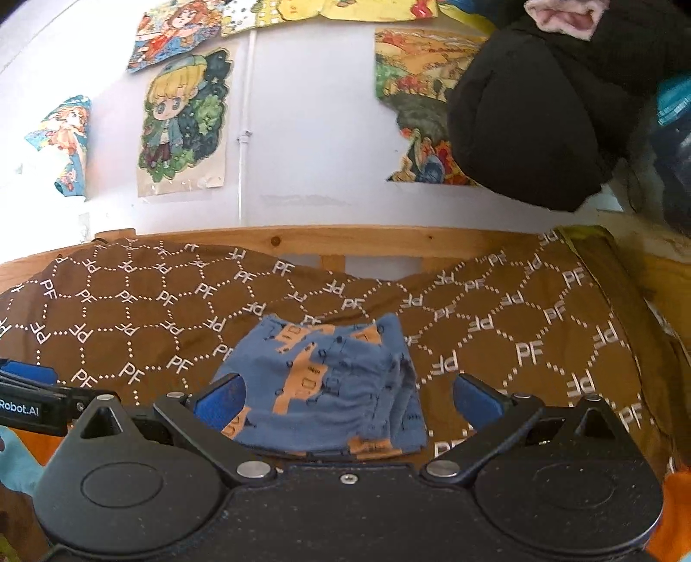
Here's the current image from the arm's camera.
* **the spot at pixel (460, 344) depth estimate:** 0.36 meters
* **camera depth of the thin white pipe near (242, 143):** 0.61 meters
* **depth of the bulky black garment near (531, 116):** 0.30 meters
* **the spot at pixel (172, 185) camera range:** 0.64 meters
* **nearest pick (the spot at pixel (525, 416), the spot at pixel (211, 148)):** The spot at pixel (525, 416)
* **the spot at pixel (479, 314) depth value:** 0.40 meters
